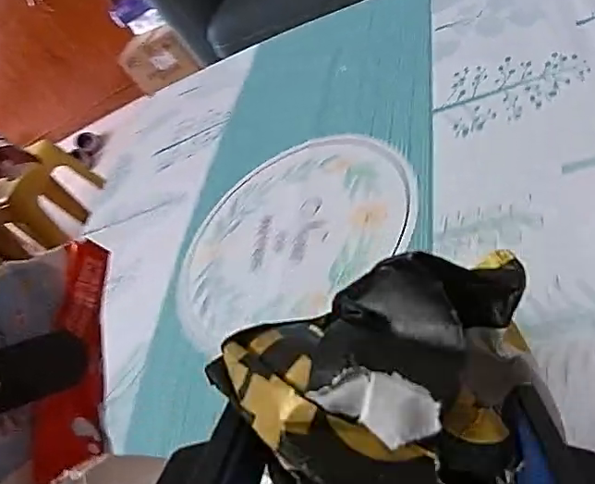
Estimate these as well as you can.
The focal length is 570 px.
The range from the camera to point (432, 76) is 45.1cm.
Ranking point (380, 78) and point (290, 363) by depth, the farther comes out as point (380, 78).
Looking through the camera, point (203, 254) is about 46.2cm away.
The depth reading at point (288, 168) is 47.4cm.
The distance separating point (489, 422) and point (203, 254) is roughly 38.1cm.
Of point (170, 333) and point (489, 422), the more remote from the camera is point (170, 333).
